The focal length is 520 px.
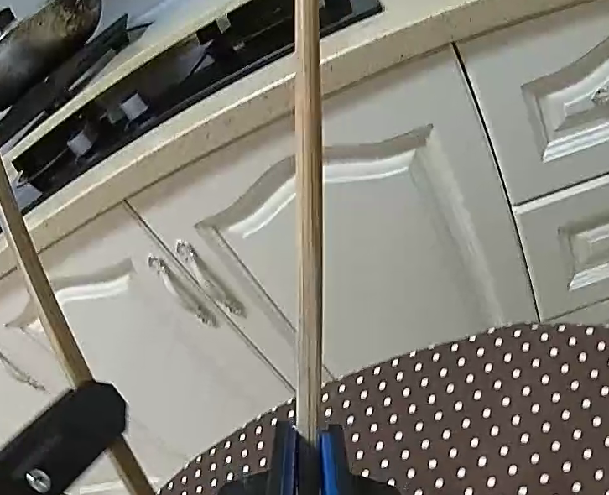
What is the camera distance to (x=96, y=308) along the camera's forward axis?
0.698 metres

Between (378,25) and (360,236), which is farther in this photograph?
(360,236)

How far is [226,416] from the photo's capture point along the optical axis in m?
0.873

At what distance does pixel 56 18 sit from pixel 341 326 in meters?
0.623

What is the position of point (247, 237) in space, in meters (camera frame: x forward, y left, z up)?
(0.618, 0.069, 0.013)

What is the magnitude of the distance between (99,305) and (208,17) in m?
0.418

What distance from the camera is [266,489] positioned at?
0.088m

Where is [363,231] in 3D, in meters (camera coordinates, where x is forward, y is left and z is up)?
(0.609, -0.070, 0.019)

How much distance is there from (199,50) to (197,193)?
267mm

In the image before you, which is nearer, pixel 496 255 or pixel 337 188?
pixel 337 188

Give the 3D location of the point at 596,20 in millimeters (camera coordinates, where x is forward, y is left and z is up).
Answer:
(426, -291, 238)

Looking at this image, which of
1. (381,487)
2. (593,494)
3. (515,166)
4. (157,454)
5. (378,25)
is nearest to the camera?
(381,487)

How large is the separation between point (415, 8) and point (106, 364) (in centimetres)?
68.2

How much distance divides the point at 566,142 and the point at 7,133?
2.454 feet

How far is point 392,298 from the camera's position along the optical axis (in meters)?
0.680

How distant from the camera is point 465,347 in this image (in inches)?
10.84

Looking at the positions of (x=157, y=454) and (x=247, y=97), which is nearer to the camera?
(x=247, y=97)

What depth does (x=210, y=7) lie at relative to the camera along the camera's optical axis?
601 mm

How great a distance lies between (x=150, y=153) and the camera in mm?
534

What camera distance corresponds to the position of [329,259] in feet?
2.091

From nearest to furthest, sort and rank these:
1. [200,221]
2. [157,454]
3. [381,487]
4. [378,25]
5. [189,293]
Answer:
[381,487]
[378,25]
[200,221]
[189,293]
[157,454]

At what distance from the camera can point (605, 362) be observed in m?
0.224

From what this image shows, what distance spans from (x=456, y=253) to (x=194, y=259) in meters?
0.328
